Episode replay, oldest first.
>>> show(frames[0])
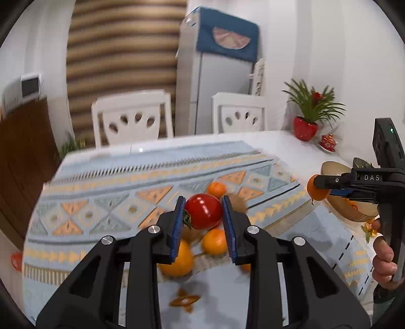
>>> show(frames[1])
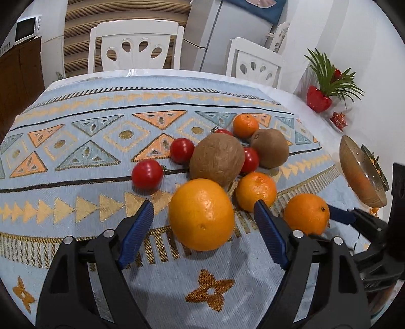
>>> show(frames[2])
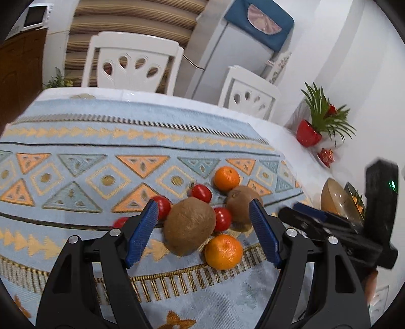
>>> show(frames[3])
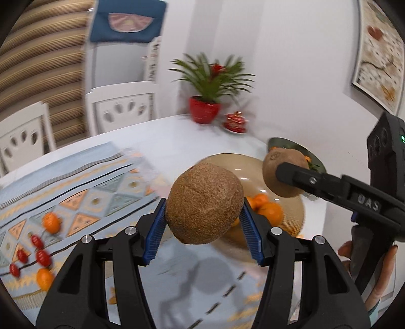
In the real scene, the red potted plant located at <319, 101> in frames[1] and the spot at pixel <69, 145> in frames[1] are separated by 92.3cm, point to point.
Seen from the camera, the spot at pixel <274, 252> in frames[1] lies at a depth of 7.0cm.
